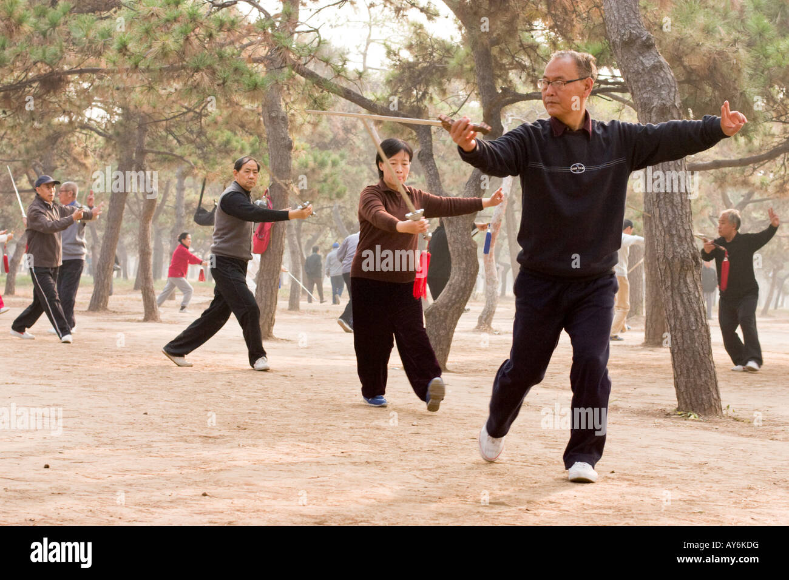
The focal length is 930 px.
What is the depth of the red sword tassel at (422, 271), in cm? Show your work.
Opposite edges: (424, 249), (418, 299)
Real span ≈ 36.4 cm
Span in pixels = √((424 − 418)² + (299 − 249)²) = 50 px
Depth = focal length × real span ÷ span in pixels = 930 × 36.4 ÷ 50 = 677.0 cm
